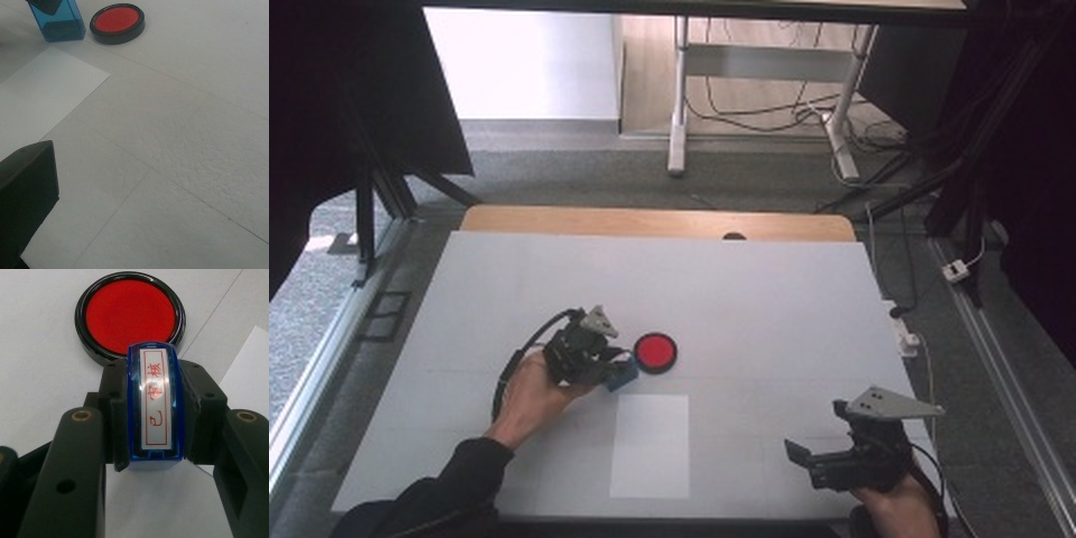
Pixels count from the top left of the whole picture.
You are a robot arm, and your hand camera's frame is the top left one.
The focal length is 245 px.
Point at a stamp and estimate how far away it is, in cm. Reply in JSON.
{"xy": [63, 21], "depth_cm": 28.6}
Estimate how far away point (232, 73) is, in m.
0.24
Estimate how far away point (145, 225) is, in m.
0.17
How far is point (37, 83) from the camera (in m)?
0.27
